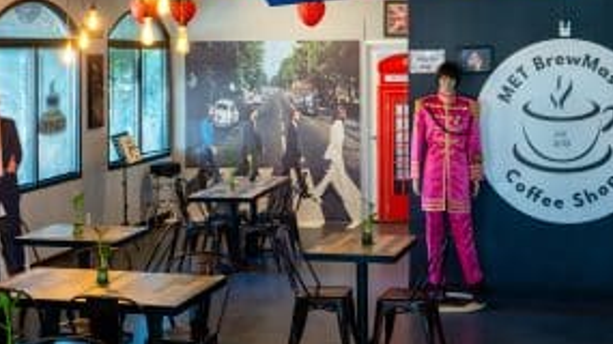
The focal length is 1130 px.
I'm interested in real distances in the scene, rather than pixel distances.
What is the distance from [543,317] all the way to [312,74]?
21.3ft

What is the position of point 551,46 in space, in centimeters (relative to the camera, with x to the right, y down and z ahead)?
(212, -109, 977)

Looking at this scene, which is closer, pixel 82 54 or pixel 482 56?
pixel 482 56

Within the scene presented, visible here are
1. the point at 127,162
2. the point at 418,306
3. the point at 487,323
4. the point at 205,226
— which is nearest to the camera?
the point at 418,306

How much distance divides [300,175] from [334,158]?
511 millimetres

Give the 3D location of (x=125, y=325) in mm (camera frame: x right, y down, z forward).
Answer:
(-1054, 899, 6653)

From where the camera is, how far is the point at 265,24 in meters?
14.9

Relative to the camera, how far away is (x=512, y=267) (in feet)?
32.9

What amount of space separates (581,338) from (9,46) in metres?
6.14

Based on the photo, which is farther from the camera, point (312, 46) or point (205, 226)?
point (312, 46)

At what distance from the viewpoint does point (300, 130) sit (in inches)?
588

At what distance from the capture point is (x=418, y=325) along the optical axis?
29.2 feet

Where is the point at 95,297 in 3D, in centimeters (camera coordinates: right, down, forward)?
(-111, 66, 600)

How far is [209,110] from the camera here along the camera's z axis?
1515cm

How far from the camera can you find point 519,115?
9.86m

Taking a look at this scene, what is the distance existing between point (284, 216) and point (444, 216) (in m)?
2.54

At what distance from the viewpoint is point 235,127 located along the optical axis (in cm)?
1505

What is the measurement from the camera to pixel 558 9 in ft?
32.0

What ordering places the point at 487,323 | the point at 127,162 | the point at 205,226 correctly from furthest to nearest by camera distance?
the point at 127,162 > the point at 205,226 > the point at 487,323

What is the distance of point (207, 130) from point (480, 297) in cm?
624

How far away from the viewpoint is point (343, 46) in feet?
48.4

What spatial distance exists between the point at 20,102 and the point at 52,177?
947 millimetres

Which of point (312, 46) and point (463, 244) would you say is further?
point (312, 46)
